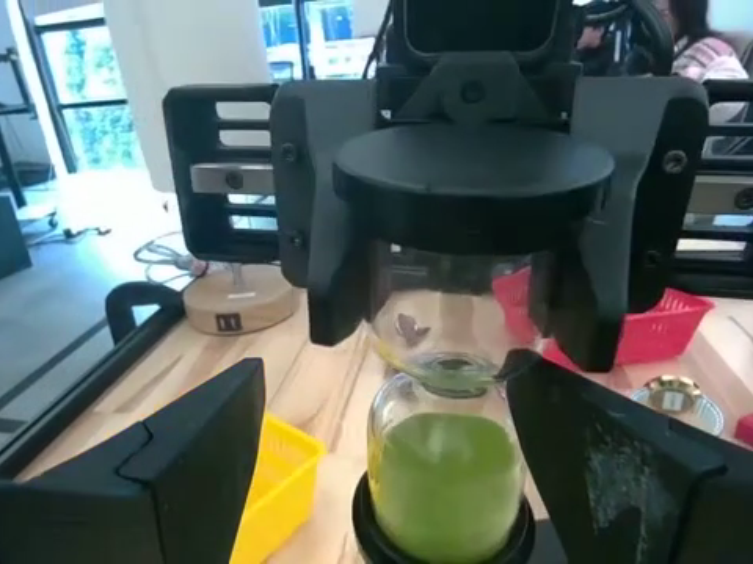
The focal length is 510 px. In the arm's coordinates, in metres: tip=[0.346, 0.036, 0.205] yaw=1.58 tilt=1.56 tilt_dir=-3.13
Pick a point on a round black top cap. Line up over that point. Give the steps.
Round black top cap: at (455, 188)
Spot straight below the gripper: (392, 375)
Offset right in the picture ≈ 0.010 m
Offset up in the picture ≈ -0.017 m (measured parallel to the ground, though from here the point appears above the landing spot)
Picture right, in the arm's axes = (cos(yaw), sin(yaw)) = (cos(1.58), sin(1.58)) = (-0.009, 1.000)
Picture up, in the arm's axes = (-sin(yaw), cos(yaw)) = (-1.000, -0.009)
Move = offset right × picture right + offset up × picture up = 0.010 × (-0.009, 1.000) + (-0.017) × (-1.000, -0.009) = (0.017, 0.010) m
New position = tip + move = (0.346, 0.036) + (0.017, 0.010) = (0.363, 0.046) m
Length of the move = √(0.017² + 0.010²) = 0.01972 m
Lined up to begin with (within 0.02 m)? 0.01972 < 0.02, so yes
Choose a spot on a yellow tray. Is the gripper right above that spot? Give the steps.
Yellow tray: at (291, 451)
Spot straight below the gripper: (392, 375)
Offset right in the picture ≈ -0.061 m
Offset up in the picture ≈ 0.183 m (measured parallel to the ground, though from here the point appears below the landing spot)
Picture right, in the arm's axes = (cos(yaw), sin(yaw)) = (cos(1.58), sin(1.58)) = (-0.009, 1.000)
Picture up, in the arm's axes = (-sin(yaw), cos(yaw)) = (-1.000, -0.009)
Move = offset right × picture right + offset up × picture up = -0.061 × (-0.009, 1.000) + 0.183 × (-1.000, -0.009) = (-0.182, -0.063) m
New position = tip + move = (0.346, 0.036) + (-0.182, -0.063) = (0.164, -0.027) m
Length of the move = √((-0.182)² + (-0.063)²) = 0.193 m
Lined up (within 0.02 m)? 0.193 ≥ 0.02, so no
